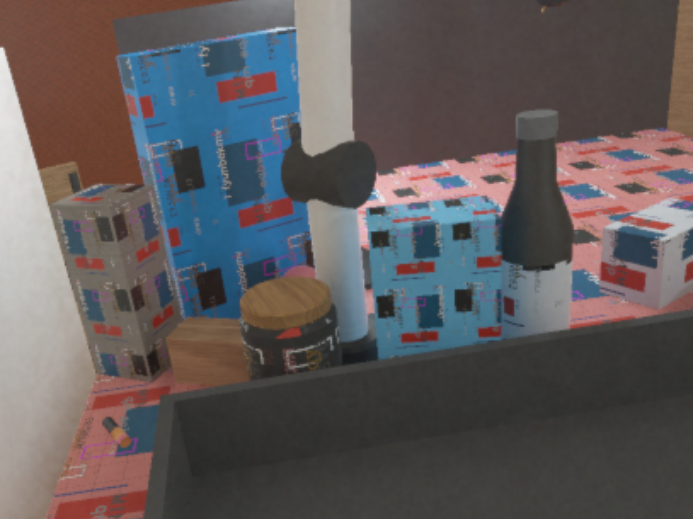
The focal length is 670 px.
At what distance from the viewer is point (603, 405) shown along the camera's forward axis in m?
0.563

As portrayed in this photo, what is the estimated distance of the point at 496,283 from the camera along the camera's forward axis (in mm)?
536

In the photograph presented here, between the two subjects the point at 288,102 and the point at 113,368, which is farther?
the point at 288,102

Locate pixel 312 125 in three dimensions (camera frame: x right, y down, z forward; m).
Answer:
(-0.030, -0.113, 0.570)

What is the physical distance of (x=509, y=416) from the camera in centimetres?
55.1

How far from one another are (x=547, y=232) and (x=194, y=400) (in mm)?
307

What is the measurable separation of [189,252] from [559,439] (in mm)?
417

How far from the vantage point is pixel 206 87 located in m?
0.692

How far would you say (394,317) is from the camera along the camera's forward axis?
548 mm

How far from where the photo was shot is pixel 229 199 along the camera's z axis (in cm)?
73.8

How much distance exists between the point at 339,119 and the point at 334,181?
0.052m

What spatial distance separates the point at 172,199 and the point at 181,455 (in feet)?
1.019

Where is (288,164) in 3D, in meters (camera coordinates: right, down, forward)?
(-0.051, -0.083, 0.591)

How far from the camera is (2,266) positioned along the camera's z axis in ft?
3.324

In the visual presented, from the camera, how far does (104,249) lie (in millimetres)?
618
